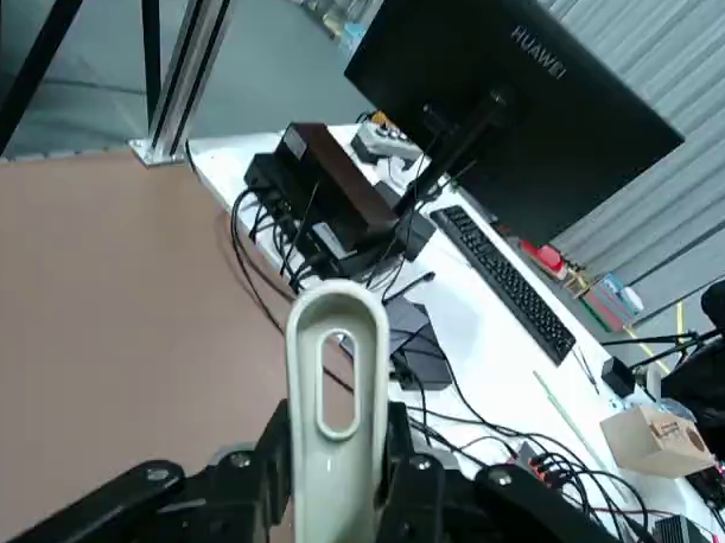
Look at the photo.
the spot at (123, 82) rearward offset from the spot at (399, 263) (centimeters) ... 106.2
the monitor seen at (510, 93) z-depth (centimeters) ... 78.3
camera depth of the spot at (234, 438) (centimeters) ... 50.9
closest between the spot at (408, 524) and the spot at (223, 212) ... spot at (408, 524)
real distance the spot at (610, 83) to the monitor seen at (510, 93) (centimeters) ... 15.2
